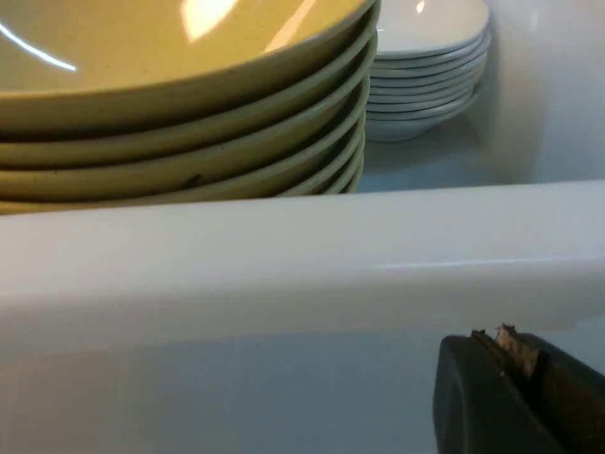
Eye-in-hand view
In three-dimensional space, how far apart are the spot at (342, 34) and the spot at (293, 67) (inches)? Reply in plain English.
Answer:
Between the spot at (342, 34) and the spot at (293, 67), the distance is 0.9 inches.
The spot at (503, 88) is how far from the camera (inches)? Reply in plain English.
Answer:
The estimated depth of the spot at (503, 88) from the camera is 16.1 inches.
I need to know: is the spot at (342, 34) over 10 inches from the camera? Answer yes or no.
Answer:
No.
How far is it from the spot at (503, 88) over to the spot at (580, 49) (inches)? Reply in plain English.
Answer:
Going straight from the spot at (503, 88) to the spot at (580, 49) covers 3.3 inches.
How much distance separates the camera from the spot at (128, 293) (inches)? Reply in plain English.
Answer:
The z-distance from the camera to the spot at (128, 293) is 4.5 inches.
